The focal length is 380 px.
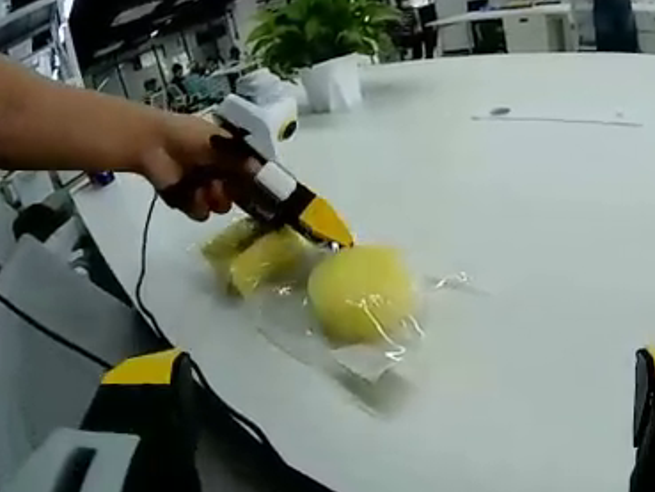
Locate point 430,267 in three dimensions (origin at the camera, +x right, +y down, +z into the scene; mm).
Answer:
(89, 19, 319)

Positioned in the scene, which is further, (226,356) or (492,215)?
(492,215)

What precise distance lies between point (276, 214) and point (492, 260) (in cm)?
19.6

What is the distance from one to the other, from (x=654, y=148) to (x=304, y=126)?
0.75 meters

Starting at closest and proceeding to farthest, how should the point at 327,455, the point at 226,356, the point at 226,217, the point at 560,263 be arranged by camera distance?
the point at 327,455 → the point at 560,263 → the point at 226,356 → the point at 226,217

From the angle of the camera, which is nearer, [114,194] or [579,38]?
[114,194]

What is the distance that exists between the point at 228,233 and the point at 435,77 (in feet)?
2.76

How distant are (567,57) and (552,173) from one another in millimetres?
799

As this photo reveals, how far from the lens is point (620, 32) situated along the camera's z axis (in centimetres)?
161.0

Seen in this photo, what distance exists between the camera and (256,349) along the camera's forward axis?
301mm

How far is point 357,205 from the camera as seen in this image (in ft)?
1.50

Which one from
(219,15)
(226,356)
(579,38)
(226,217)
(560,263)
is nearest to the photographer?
(560,263)

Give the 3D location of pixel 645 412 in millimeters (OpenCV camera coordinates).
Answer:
(76, 48, 63)

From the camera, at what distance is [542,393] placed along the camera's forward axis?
0.18 meters

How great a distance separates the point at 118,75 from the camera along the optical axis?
5.65 meters

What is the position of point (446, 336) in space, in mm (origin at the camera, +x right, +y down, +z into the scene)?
(81, 66, 250)

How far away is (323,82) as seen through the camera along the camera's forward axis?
0.84m

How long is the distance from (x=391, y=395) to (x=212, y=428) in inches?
5.24

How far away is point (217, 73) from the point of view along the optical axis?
5.42 meters

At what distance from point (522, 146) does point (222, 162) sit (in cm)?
39.8

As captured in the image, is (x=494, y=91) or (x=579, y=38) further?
(x=579, y=38)

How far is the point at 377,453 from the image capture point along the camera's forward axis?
0.19m

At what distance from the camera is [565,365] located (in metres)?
0.19
